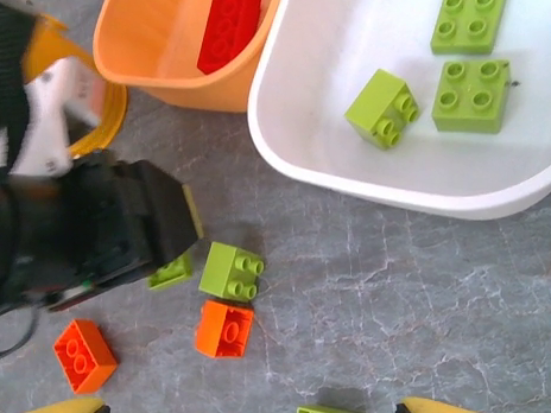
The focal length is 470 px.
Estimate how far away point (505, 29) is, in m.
0.252
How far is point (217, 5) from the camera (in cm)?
34.3
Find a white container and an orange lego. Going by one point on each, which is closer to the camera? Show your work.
White container: pixel (352, 20), depth ≈ 30.0 cm
Orange lego: pixel (87, 361), depth ≈ 34.2 cm
Depths: 30.0 < 34.2
Closer to the camera: white container
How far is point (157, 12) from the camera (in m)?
0.383
